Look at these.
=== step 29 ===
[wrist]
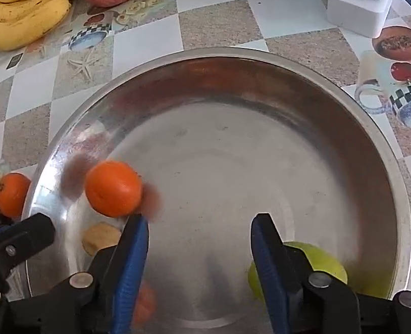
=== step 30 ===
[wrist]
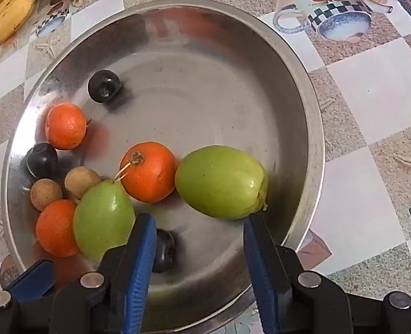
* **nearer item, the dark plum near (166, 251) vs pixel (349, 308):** pixel (349, 308)
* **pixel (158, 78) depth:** 0.231 meters
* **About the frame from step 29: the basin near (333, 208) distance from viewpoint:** 0.173 meters
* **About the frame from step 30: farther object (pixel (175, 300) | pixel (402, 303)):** pixel (175, 300)
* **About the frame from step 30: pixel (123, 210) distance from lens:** 0.173 meters
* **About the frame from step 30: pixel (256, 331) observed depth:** 0.160 meters
